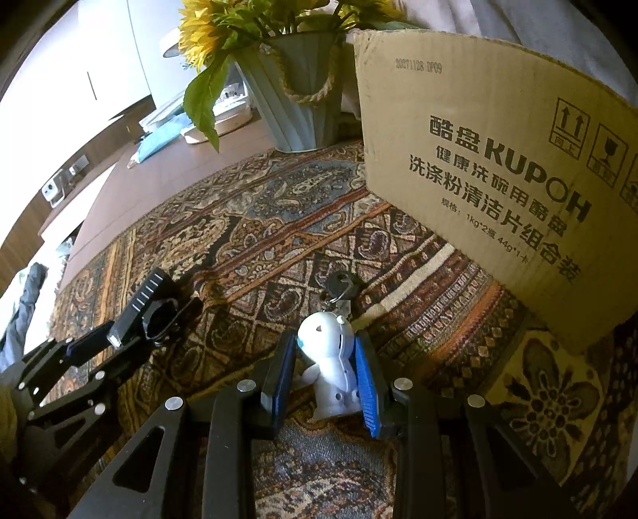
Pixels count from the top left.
Question: Compute the depth of the point at (148,116) in camera coordinates. Roughly is fine.
Answer: 679 mm

Question: I'm trying to tell which is farther from the camera, the point at (486,307) or the point at (151,103).
Answer: the point at (151,103)

Question: How far is the point at (458,279) from where the picture was taken? Roughly is fine.
Answer: 148 mm

Question: does the point at (528,214) sit closer to the lens than the point at (263,311) does
True or false?
Answer: true

Question: Estimate how far the point at (148,116) lies from the point at (486,307) in the physical scene. Roughly is fine.
Answer: 1223 mm

Question: Tell me the distance from the viewpoint to the point at (222,411). Roughly is fine.
Answer: 60 mm

